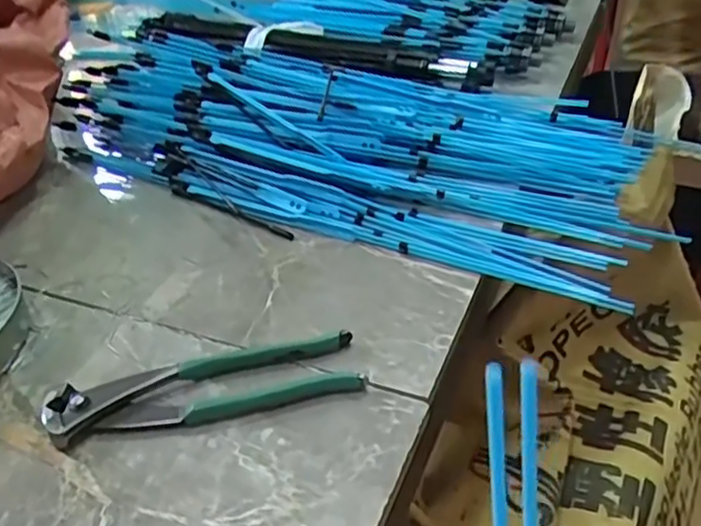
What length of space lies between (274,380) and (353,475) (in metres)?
0.072

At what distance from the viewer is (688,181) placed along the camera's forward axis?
85.0cm

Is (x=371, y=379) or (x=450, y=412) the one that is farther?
(x=450, y=412)

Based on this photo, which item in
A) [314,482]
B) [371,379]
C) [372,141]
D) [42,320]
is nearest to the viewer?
[314,482]

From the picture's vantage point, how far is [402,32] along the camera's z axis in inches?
27.32

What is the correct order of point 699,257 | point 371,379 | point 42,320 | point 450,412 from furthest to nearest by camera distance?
point 699,257, point 450,412, point 42,320, point 371,379

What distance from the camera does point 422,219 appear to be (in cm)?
48.5

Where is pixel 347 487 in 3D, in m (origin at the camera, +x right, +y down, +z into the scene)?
(-0.001, 0.103, 0.320)

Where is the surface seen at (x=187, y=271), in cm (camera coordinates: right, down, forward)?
(-10.7, 0.5, 45.7)

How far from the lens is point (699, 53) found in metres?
1.261

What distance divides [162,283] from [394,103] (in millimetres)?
237

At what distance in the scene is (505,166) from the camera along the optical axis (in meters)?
0.529

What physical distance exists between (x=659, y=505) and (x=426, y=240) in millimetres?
357

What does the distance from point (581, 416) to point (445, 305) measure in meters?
0.344

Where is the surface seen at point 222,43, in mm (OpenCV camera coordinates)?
(-124, -213, 676)

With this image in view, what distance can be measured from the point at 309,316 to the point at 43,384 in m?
0.151

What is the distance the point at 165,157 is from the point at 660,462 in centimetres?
51.8

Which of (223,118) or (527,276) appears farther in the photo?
(223,118)

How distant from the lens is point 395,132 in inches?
21.19

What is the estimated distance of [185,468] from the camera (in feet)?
1.088

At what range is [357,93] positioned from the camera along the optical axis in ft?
1.852

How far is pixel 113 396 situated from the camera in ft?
1.168
